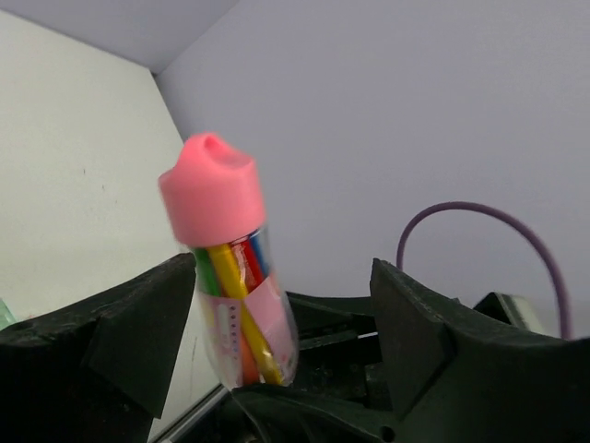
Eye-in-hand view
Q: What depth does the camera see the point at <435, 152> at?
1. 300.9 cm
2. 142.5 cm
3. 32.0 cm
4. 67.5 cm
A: 4
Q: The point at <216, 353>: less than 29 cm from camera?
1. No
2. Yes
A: 2
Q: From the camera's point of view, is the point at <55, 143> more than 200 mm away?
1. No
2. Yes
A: 2
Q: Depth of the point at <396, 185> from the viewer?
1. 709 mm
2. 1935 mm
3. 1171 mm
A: 1
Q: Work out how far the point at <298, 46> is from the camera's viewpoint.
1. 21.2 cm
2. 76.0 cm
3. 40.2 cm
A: 2
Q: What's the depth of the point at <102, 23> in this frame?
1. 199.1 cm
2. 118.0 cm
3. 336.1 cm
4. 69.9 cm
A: 4
